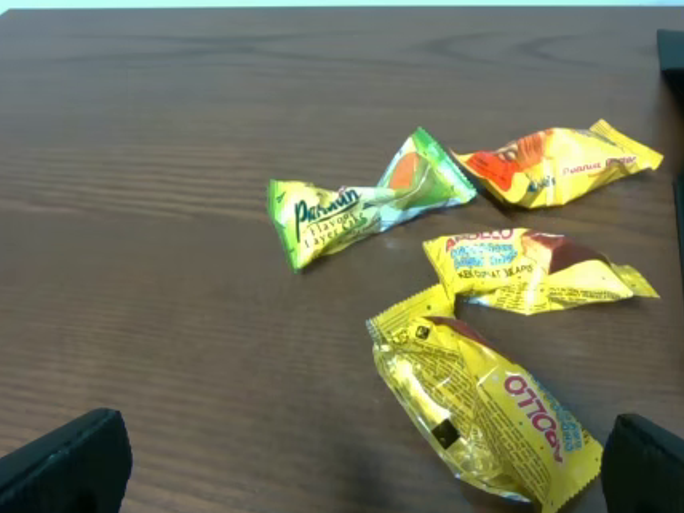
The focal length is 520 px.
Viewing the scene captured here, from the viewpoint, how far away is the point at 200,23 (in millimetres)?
573

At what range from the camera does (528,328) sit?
0.863 feet

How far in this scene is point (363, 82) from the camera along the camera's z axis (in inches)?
17.82

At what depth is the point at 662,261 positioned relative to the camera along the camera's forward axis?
11.21 inches

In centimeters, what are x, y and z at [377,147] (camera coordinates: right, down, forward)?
(2.7, -8.0, 38.2)

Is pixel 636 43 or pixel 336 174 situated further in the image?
pixel 636 43

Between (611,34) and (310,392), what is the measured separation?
449 millimetres

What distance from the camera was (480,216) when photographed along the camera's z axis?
1.059ft

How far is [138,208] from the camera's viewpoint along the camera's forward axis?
14.13 inches

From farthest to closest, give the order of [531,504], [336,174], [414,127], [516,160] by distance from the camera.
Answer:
[414,127]
[336,174]
[516,160]
[531,504]

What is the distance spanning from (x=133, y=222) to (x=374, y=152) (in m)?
0.174

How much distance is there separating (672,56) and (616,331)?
0.315 metres

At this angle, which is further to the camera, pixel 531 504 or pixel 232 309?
pixel 232 309

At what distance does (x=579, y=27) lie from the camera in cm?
49.2

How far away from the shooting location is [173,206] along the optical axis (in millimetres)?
356

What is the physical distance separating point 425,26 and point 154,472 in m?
0.468

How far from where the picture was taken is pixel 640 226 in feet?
0.999

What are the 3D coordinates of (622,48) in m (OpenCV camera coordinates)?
(0.254, -0.188, 0.457)

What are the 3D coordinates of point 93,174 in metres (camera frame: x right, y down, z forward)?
(-0.184, -0.061, 0.391)

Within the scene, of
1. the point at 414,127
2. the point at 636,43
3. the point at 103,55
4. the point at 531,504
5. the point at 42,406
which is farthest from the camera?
the point at 103,55

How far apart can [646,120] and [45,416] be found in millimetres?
430

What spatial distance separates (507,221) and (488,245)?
57 mm
